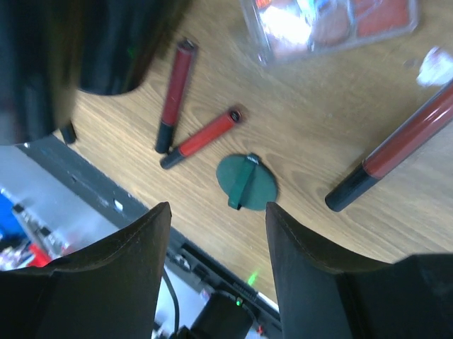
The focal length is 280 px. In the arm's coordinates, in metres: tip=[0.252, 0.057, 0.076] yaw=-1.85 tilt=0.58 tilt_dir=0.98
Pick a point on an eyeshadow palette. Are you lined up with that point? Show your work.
Eyeshadow palette: at (288, 30)
Going straight down, the gripper lands at: (269, 147)
Gap right in the picture ≈ 0.005 m
Gap up in the picture ≈ 0.076 m
Picture right, in the arm's axes = (cos(yaw), sin(yaw)) = (cos(-1.85), sin(-1.85)) = (-0.276, -0.961)
Picture up, in the arm's axes = (-sin(yaw), cos(yaw)) = (0.961, -0.276)
Move = gap right · picture right + gap up · picture up = 0.005 · (-0.276, -0.961) + 0.076 · (0.961, -0.276) = (0.072, -0.026) m
Goal = tip + move = (0.252, 0.057) + (0.072, -0.026) = (0.324, 0.031) m
Distance to move = √(0.072² + (-0.026)²) = 0.077 m
Lined up (within 0.02 m)? 0.077 ≥ 0.02, so no
